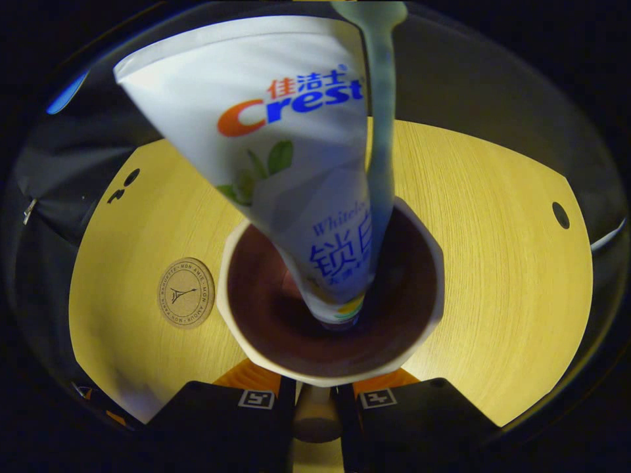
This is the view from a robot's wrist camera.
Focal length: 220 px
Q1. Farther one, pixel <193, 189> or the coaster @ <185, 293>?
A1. pixel <193, 189>

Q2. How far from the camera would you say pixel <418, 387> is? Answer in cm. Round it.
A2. 6 cm

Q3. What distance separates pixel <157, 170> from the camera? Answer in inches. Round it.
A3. 12 in

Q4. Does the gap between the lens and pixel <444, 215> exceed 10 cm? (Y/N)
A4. Y

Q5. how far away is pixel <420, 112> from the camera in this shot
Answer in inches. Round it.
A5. 9 in

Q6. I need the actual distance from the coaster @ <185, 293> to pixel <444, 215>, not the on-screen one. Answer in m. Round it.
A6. 0.30 m

